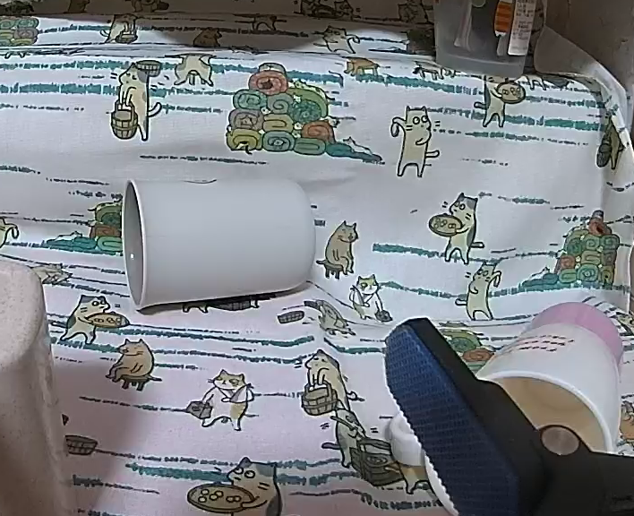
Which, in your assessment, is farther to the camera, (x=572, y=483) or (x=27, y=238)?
(x=27, y=238)

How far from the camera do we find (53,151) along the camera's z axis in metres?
0.342

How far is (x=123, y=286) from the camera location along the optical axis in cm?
35.7

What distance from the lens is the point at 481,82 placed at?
377 mm

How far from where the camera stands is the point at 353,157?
0.381 meters

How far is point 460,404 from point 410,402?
1.9 cm

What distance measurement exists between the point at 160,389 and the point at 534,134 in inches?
12.63

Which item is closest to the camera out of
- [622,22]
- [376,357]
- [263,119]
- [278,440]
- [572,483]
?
[572,483]

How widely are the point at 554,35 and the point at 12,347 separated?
0.474 m

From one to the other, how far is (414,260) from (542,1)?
0.229 metres

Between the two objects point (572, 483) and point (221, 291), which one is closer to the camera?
point (572, 483)

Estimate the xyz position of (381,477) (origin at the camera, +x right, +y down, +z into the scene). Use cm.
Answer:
(3.4, 10.0, 23.8)

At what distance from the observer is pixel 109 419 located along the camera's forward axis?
0.243 meters

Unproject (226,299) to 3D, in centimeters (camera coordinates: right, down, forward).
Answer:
(-5.9, 2.8, 36.0)

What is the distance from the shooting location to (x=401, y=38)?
17.66 inches

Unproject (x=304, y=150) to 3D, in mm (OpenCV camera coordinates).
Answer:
(-8, -73, 373)

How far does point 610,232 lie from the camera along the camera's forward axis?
0.435 meters

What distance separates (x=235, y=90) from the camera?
1.153ft

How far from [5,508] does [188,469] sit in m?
0.095

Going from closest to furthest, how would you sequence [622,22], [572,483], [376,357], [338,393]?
[572,483] → [338,393] → [376,357] → [622,22]

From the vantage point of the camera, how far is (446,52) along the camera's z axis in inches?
15.23

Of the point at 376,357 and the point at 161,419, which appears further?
the point at 376,357

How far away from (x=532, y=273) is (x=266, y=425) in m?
0.283
